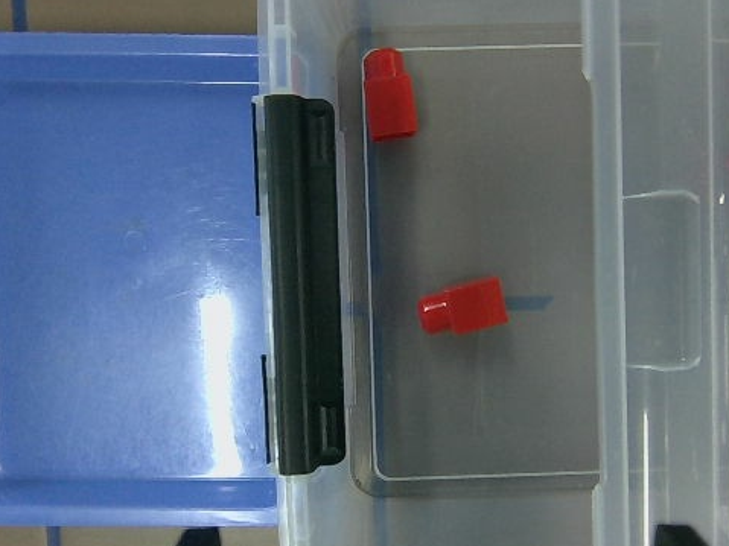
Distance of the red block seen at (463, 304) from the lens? Approximately 0.467 m.
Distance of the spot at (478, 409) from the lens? Approximately 0.506 m.
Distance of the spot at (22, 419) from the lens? Approximately 0.514 m.
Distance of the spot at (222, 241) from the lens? Approximately 0.503 m.
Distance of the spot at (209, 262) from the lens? Approximately 0.504 m.
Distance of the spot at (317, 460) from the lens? Approximately 0.336 m.
